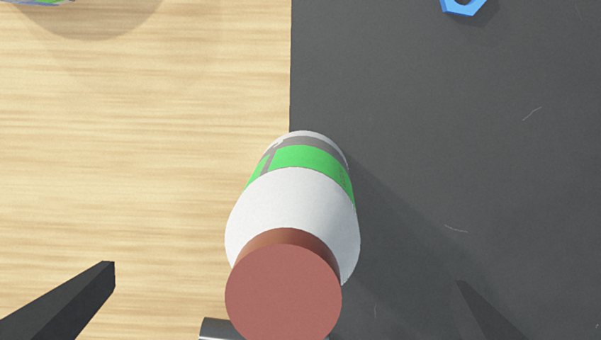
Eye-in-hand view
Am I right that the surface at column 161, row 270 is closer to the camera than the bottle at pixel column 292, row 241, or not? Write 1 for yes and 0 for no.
0
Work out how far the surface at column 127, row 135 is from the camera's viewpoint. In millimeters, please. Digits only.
277
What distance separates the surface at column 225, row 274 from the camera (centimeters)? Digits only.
29.1
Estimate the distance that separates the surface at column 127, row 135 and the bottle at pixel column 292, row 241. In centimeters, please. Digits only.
16.2
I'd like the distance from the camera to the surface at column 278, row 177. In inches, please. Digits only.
7.1
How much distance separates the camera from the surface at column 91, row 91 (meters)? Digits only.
0.273
